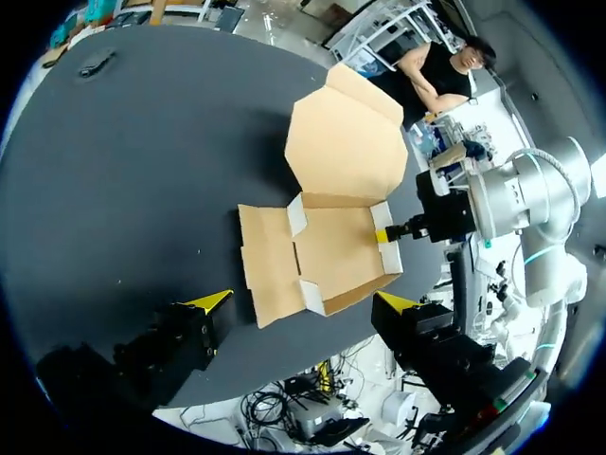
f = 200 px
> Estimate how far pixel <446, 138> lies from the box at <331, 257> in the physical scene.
Looks like 4757 mm.
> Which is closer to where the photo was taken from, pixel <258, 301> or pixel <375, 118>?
Pixel <258, 301> is closer.
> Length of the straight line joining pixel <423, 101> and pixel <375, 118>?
Around 1090 mm, point to point.
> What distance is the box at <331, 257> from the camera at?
About 293 mm.
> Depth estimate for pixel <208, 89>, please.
That's 238 mm.
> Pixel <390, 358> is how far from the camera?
Somewhere near 1464 mm.
